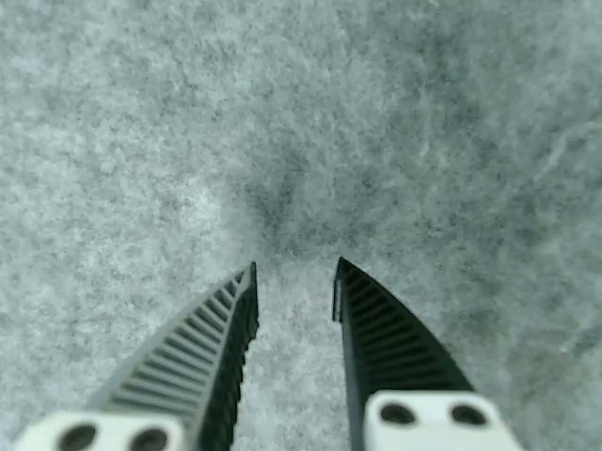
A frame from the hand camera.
[request] Could you estimate how far the spot at pixel (160, 381) is from the camera in mm?
[reply] 82
[request] Where along the depth axis is the spot at pixel (191, 334), counting from the camera in mm?
[reply] 94
[request] I'd like the distance from the camera to the spot at pixel (362, 201). I need it in mm.
[reply] 115
[request] Based on this photo, what's the distance between the spot at pixel (191, 334) and the spot at pixel (362, 201) in mm?
[reply] 55
